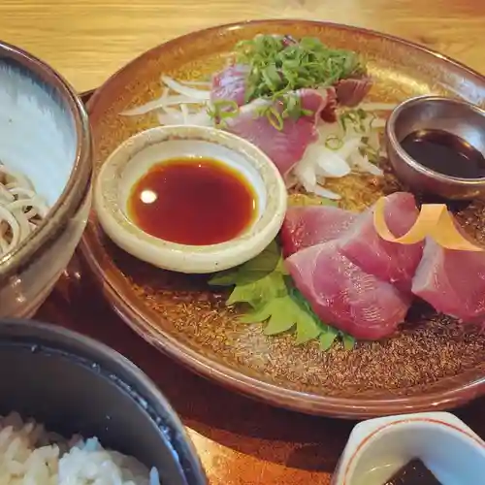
need distance the green garnish leaf at (x=274, y=301) to the sashimi slice at (x=346, y=293)
[mm] Roughly is fine. Leave out the unit.

33

What is the distance between the camera and the sashimi slice at (x=346, y=293), in mm? Roughly is fine. Leave out the unit.

512

Measured side to side, is the small white dish at (x=187, y=146) larger than 50 mm? Write 1 for yes and 0 for no.

1

